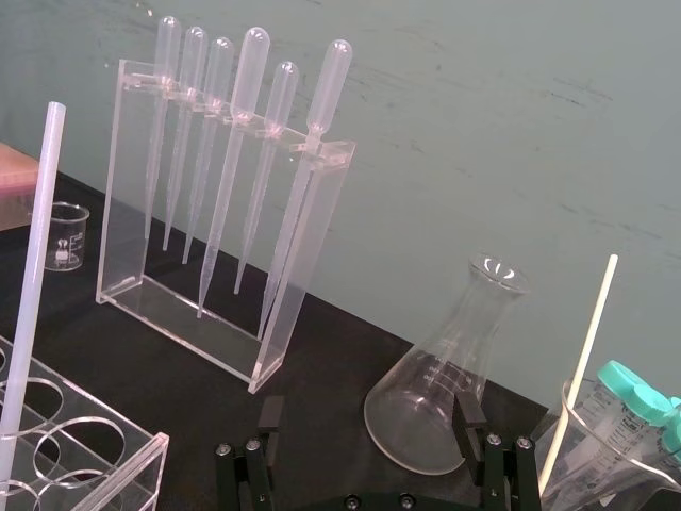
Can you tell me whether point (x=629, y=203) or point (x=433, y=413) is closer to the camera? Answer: Point (x=433, y=413)
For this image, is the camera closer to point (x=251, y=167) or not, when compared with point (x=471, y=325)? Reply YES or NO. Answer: NO
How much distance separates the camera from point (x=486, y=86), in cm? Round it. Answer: About 57 cm
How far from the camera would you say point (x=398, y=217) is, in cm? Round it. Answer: About 67 cm
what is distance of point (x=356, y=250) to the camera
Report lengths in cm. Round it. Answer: About 71 cm
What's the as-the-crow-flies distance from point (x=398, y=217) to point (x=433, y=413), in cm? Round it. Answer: About 43 cm
